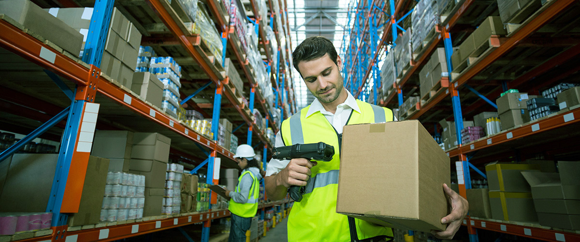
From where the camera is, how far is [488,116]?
386 cm

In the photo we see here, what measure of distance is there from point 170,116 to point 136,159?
547 millimetres

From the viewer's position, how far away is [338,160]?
135cm

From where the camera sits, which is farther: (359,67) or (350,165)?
(359,67)

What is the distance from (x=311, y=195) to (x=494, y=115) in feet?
12.2

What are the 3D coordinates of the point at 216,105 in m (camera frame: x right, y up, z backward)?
(-1.16, 0.25, -4.45)

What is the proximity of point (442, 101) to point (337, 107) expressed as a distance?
520 cm

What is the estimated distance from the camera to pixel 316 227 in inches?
50.3

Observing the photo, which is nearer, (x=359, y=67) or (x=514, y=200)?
(x=514, y=200)

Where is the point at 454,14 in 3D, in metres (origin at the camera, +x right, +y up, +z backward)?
(2.50, 1.61, -4.25)

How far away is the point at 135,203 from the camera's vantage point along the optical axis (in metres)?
2.46

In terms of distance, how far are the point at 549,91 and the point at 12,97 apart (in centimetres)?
527

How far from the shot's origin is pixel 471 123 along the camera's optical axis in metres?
4.39

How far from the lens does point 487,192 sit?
3.54 m

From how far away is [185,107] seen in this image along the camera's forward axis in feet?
19.4

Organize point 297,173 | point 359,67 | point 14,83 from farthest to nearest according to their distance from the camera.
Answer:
1. point 359,67
2. point 14,83
3. point 297,173

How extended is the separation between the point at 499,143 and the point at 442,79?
4.38ft

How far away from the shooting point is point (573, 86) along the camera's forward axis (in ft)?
9.05

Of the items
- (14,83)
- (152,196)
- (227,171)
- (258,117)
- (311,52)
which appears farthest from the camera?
(258,117)

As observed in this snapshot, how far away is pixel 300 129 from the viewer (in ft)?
4.94

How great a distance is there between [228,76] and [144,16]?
1817mm

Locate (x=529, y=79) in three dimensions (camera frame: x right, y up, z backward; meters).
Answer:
(3.62, 0.63, -4.25)

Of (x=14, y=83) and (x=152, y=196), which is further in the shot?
(x=152, y=196)
